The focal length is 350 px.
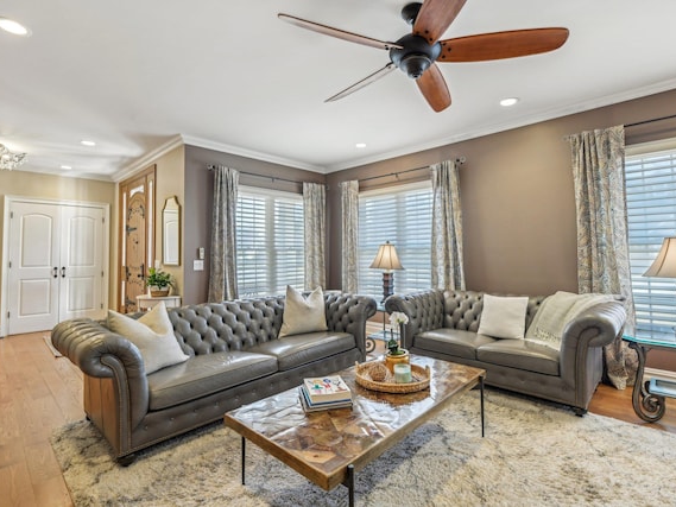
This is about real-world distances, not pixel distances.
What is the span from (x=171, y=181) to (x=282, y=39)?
116 inches

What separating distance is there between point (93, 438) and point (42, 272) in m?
4.95

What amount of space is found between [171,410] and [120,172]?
540 centimetres

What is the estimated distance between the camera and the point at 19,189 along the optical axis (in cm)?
585

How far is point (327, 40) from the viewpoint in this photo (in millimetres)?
2458

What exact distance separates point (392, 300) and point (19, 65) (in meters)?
3.78

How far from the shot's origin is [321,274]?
227 inches

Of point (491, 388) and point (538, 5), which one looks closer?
point (538, 5)

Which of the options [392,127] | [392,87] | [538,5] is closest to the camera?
[538,5]

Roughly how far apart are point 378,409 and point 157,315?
1882 mm

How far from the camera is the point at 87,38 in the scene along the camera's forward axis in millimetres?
2458

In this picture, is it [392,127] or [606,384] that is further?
[392,127]

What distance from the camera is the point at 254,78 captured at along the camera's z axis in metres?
2.99

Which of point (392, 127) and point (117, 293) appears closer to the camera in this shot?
point (392, 127)

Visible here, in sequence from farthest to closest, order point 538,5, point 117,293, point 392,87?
1. point 117,293
2. point 392,87
3. point 538,5

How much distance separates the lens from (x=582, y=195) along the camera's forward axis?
340cm

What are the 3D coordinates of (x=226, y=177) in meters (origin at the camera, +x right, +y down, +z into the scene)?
(-1.48, -1.01, 4.65)

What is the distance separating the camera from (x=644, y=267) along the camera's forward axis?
324 cm

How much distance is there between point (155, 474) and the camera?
207 cm

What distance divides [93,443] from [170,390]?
28.8 inches

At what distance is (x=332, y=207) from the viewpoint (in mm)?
5997

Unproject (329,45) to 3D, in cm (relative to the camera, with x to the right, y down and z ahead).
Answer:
(-6, -151, 251)

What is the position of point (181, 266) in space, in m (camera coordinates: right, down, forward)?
(-1.99, 0.17, 4.45)
